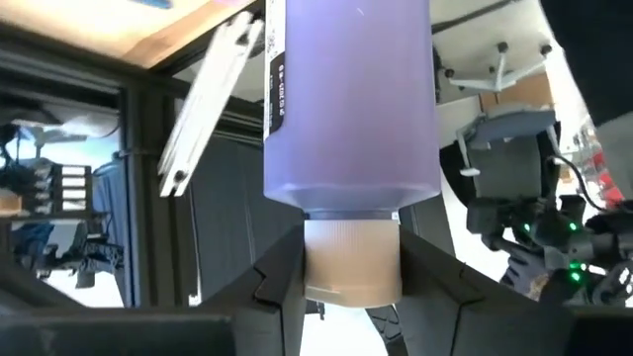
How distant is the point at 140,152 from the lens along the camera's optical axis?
252mm

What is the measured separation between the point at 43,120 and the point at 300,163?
315 millimetres

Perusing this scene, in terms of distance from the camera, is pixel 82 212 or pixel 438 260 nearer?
pixel 438 260

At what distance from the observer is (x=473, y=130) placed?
7.519 ft

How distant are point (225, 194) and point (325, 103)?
3.029m

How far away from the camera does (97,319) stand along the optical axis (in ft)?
0.113

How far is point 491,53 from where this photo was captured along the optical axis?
6.781ft

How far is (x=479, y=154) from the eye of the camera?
7.747 feet

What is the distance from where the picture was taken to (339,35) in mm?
74

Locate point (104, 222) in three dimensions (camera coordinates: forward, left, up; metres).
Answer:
(1.278, 0.866, -0.169)

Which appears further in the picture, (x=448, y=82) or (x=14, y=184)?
(x=448, y=82)

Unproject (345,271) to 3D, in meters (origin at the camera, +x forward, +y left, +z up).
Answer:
(0.078, -0.006, -0.022)

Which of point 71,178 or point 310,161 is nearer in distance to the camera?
point 310,161

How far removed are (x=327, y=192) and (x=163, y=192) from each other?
222 millimetres

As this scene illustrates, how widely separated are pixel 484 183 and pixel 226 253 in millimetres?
2233

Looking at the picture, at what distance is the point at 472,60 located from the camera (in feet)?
7.008

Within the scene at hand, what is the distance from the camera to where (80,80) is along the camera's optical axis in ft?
0.777

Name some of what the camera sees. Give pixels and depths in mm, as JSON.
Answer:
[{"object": "pale lilac-blue paint bottle", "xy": [352, 99], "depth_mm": 73}]
